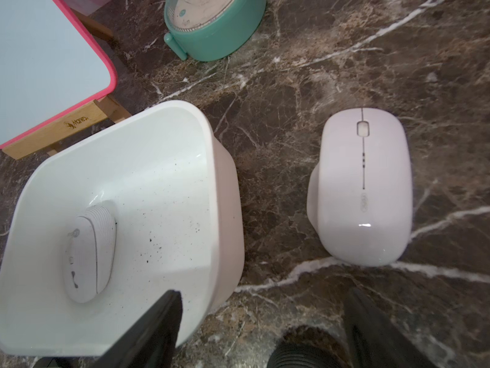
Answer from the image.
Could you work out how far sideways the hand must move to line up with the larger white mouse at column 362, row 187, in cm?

Estimate: 6.5 cm to the right.

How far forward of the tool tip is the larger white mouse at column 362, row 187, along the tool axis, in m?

Looks like 0.055 m.

